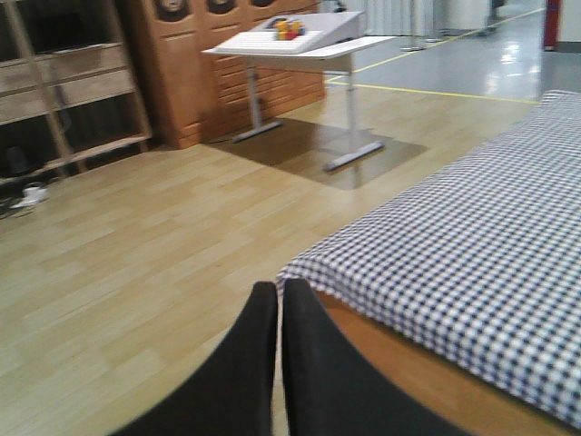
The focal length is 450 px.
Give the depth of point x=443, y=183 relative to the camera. ~1.17 metres.
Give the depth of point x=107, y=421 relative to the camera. ~1.26 metres.
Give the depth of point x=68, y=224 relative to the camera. ~2.45 metres.
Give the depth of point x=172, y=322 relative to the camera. ~1.61 metres.
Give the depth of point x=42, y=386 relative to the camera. ~1.41 metres.
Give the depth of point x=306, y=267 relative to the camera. ~0.98 metres.
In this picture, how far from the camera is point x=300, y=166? ~2.78 metres.
